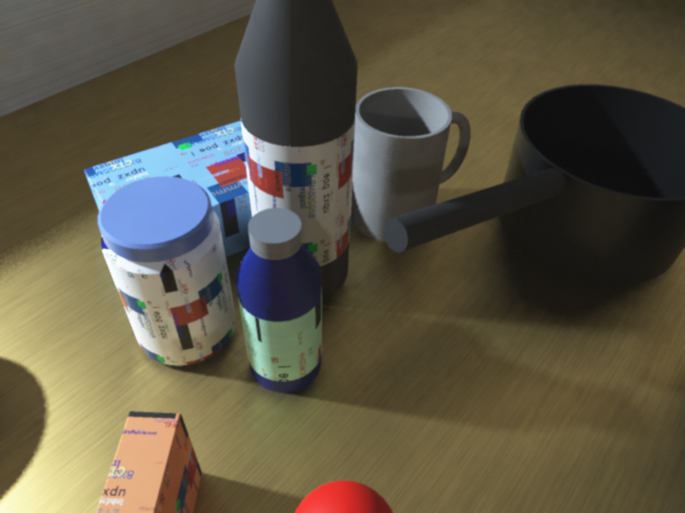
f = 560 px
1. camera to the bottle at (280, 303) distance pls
330 mm
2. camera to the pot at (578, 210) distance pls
438 mm
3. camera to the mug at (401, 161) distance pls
444 mm
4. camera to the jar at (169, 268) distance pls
337 mm
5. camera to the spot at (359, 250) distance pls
500 mm
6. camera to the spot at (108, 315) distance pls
442 mm
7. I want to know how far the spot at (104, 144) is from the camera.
604 mm
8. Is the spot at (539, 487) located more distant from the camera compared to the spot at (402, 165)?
no
